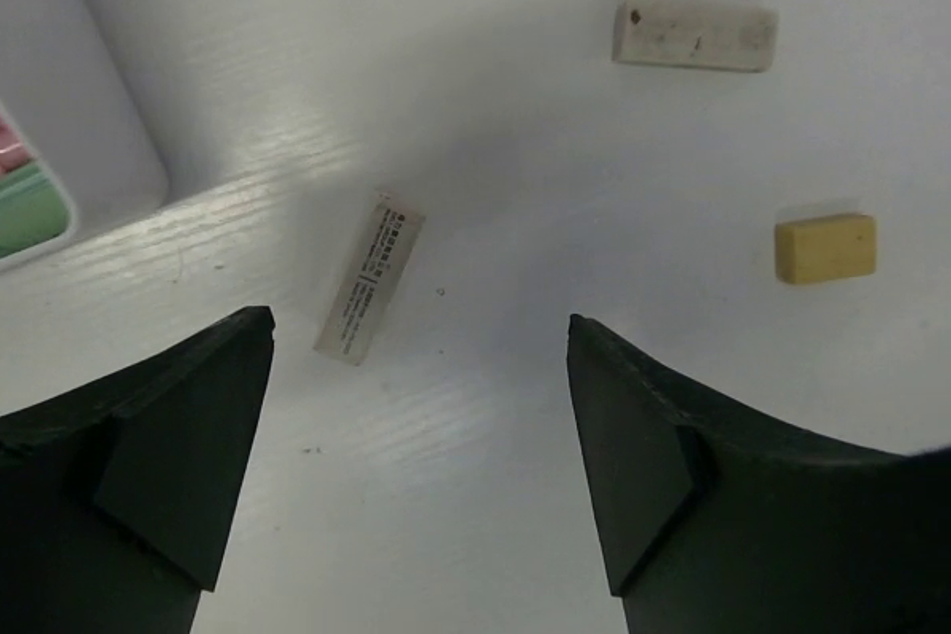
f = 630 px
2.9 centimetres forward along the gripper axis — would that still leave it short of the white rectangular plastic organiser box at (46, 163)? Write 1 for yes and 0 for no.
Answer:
0
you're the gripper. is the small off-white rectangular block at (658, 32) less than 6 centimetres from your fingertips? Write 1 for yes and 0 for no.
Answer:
0
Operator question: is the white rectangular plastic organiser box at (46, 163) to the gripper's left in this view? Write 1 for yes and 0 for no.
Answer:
1
